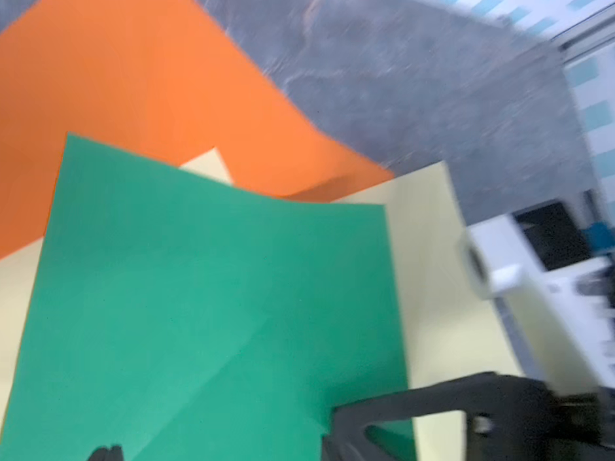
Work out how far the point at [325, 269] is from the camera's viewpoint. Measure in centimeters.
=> 28.4 cm
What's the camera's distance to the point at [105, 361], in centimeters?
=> 18.8 cm
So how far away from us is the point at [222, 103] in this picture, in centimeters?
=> 26.4 cm
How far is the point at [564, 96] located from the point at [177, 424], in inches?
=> 22.3 in
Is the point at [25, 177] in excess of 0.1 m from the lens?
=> Yes
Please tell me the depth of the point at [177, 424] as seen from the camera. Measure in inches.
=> 8.0 in
